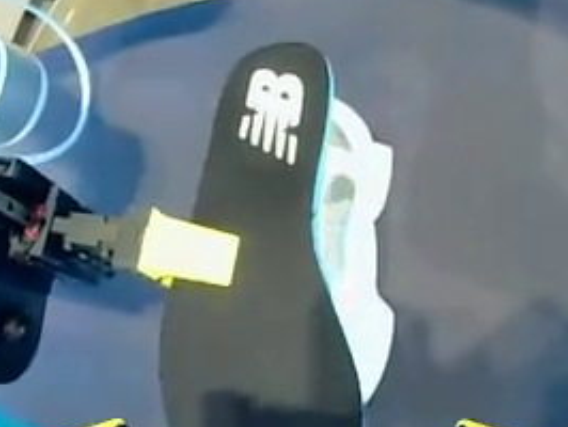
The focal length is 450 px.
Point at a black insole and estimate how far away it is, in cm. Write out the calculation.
Location: (257, 366)
Edges: (165, 312), (329, 297)
Span in pixels = sqrt((329 - 165)^2 + (312 - 297)^2) = 165 px
True span: about 7.2 cm
Depth = focal length * true span / span in pixels = 450 * 7.2 / 165 = 19.6 cm
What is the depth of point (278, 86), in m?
0.219
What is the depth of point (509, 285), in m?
0.398
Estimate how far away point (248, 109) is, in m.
0.217
